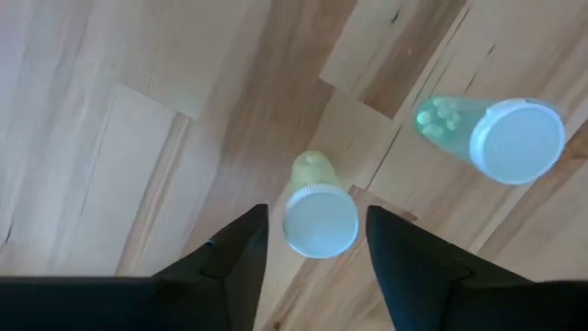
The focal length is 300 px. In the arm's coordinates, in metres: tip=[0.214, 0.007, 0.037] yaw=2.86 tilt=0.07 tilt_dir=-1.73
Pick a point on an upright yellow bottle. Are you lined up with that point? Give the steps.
Upright yellow bottle: pixel (316, 211)
Going straight down, the gripper lands at: (323, 219)
Error right in the image ≈ -0.003 m
Error up in the image ≈ 0.007 m
Image right, in the arm's axes = (cos(yaw), sin(yaw)) = (cos(2.86), sin(2.86)) = (-0.961, 0.278)
Image up, in the arm's axes = (-sin(yaw), cos(yaw)) = (-0.278, -0.961)
Move = error right · image right + error up · image up = -0.003 · (-0.961, 0.278) + 0.007 · (-0.278, -0.961) = (0.001, -0.008) m
Target = tip + move = (0.214, 0.007) + (0.001, -0.008) = (0.215, -0.001) m
Length of the move = √(0.001² + (-0.008)²) = 0.008 m
Lined up (within 0.02 m)? 0.008 < 0.02, so yes
